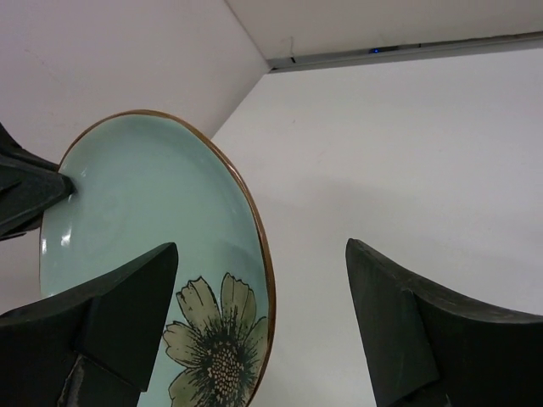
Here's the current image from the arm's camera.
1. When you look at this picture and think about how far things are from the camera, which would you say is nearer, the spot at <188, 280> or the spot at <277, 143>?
The spot at <188, 280>.
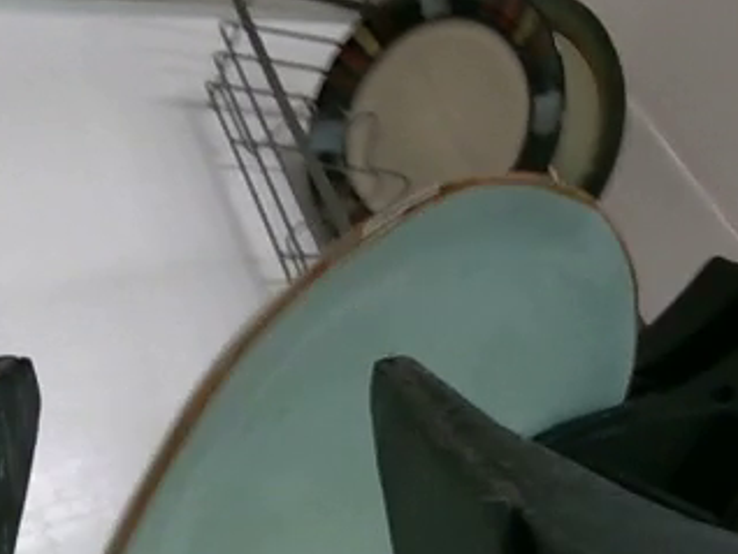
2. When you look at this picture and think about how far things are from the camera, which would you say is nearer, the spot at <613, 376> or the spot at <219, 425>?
The spot at <219, 425>.
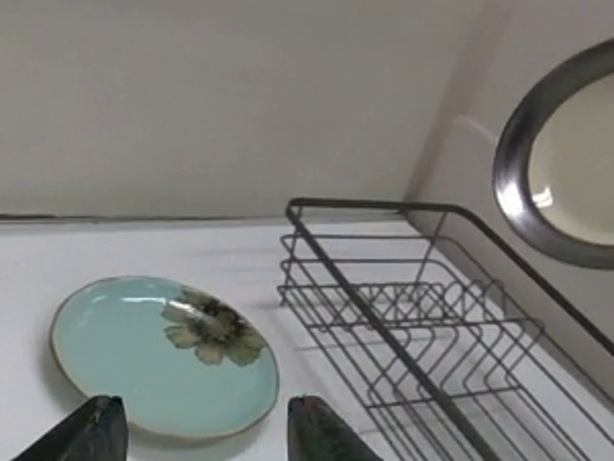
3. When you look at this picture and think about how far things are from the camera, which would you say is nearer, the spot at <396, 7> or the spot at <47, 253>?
The spot at <47, 253>.
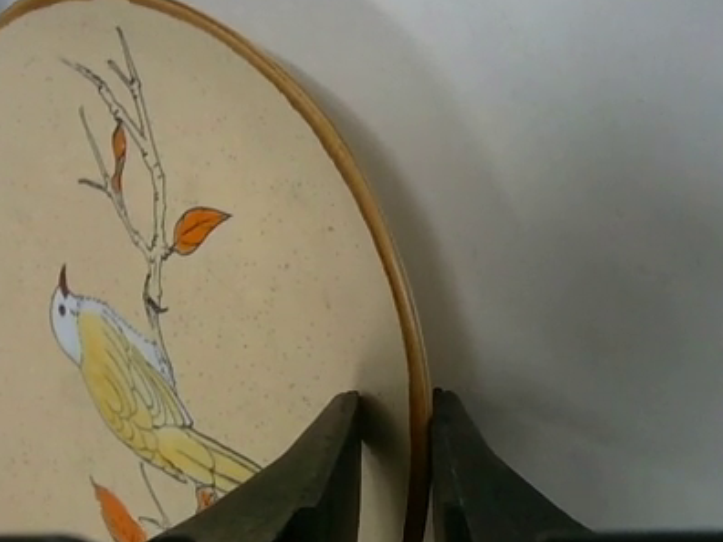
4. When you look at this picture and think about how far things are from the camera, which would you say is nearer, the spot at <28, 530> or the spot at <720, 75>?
The spot at <720, 75>.
